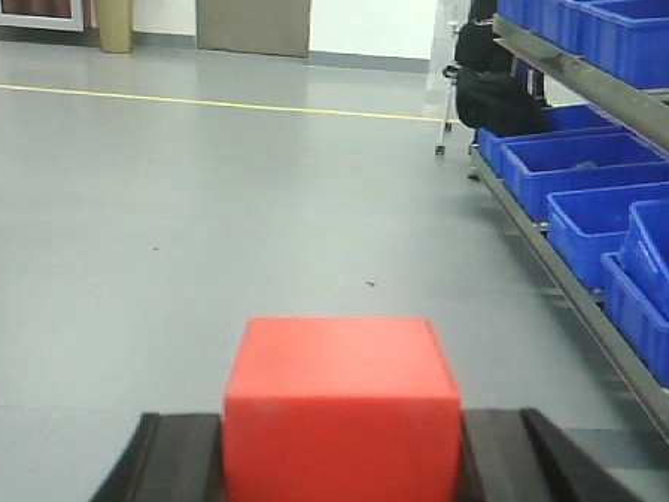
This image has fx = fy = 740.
What distance separates the shelf at pixel 636,112 from the camera? [feet]
approximately 6 feet
What distance separates the spot at 175,161 from the camera? [feet]
approximately 11 feet
What distance separates the spot at 581,73 from the camera? [feet]
approximately 7 feet
What distance separates the spot at 377,175 from the camera? [feet]
approximately 11 feet
What distance separates the spot at 388,200 from the camera? [feet]
approximately 10 feet
What distance separates the spot at 444,304 from the camera? [feet]
approximately 7 feet
distance camera the spot at 499,152
[feet]
approximately 9 feet
